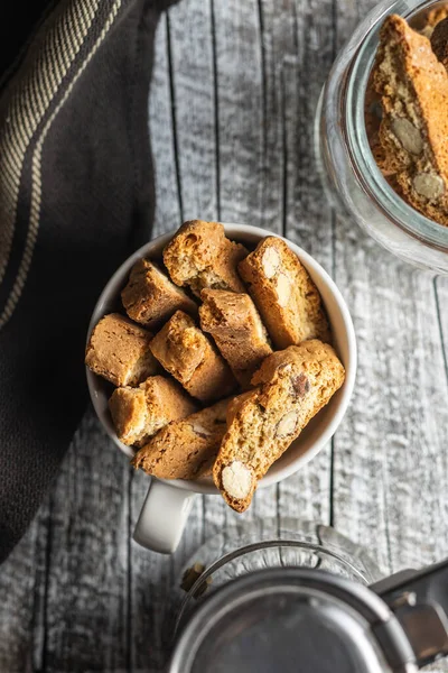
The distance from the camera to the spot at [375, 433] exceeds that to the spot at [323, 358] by 70 mm.
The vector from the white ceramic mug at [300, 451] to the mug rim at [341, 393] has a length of 23 mm.
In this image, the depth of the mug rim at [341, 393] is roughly 452 mm.
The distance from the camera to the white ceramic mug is 452 mm.
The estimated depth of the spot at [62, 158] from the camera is 498 mm.
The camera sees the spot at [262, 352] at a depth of 445 mm.
